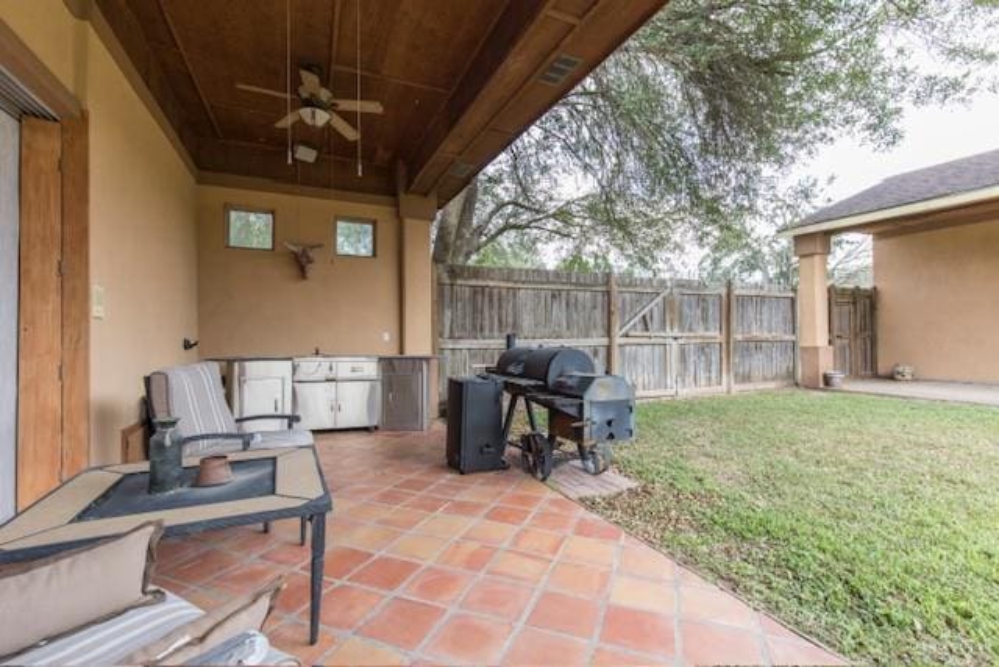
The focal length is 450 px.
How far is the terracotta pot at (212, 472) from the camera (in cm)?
185.4
